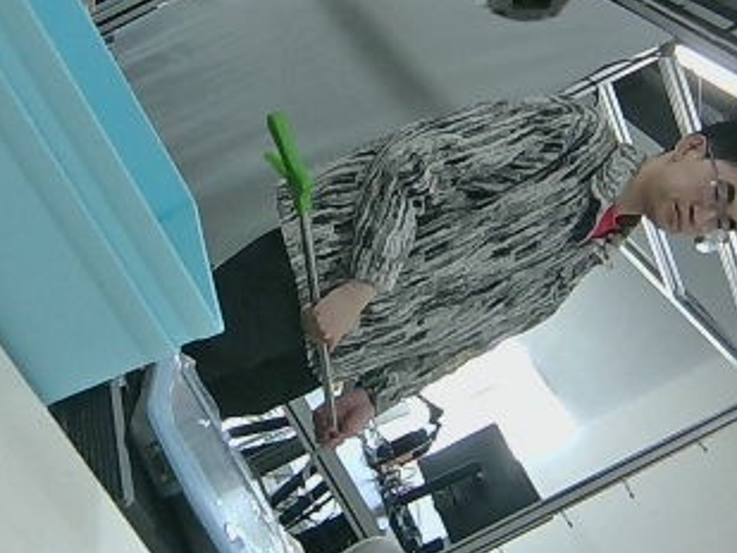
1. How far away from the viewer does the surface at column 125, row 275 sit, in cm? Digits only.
66.1
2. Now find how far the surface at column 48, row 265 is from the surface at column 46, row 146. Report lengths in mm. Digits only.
77
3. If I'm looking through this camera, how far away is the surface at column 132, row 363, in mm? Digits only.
693
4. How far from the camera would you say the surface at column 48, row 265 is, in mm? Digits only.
648
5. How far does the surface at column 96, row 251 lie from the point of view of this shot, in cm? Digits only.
65.0
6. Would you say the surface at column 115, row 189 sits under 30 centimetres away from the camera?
No.
